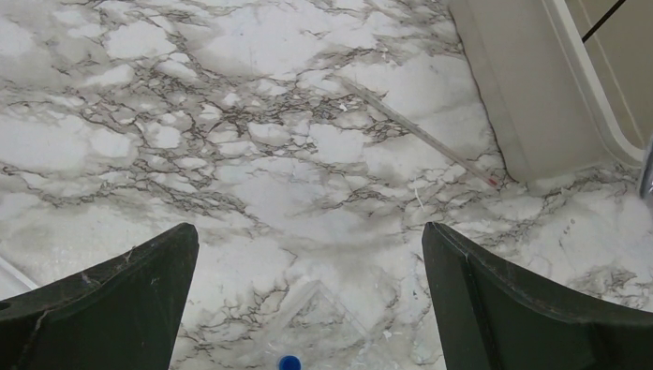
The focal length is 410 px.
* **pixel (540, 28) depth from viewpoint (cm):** 35.8
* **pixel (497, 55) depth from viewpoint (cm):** 42.4
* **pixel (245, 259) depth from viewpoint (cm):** 34.7
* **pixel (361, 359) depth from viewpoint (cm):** 35.2
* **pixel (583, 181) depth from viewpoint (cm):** 48.4
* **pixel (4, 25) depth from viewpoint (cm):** 34.3
